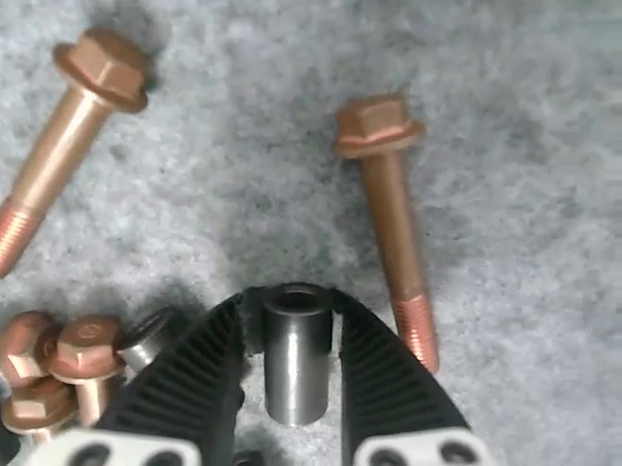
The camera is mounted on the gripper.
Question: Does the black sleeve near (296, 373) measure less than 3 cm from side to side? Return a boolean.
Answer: True

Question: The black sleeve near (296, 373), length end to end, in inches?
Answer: It's about 1.4 in long.

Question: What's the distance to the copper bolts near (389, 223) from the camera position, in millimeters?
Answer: It's about 98 mm away.

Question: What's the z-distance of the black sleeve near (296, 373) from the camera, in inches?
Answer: The depth is 4.1 in.

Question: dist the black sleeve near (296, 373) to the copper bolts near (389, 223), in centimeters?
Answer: It comes to 4.2 cm.

